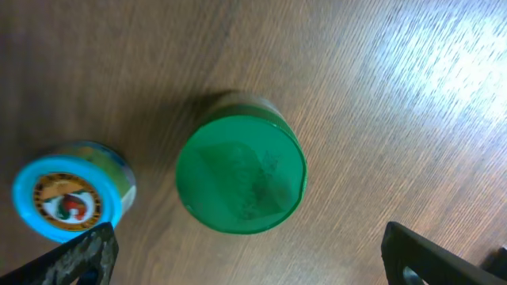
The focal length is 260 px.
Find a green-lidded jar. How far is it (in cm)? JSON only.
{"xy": [242, 166], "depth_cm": 12.4}
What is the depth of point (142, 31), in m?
0.18
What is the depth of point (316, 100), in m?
0.20
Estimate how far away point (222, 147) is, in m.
0.12
